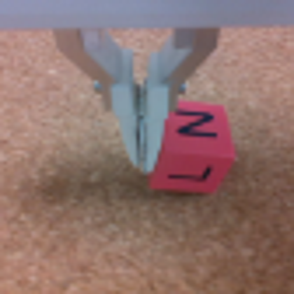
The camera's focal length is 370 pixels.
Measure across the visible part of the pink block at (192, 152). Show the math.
True size ≈ 4.3 cm
Opposite edges: (192, 103), (192, 190)
Size in pixels = 190 - 103 = 87 px
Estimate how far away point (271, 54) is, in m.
0.26
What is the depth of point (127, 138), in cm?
23.7
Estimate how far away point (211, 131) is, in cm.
17.1
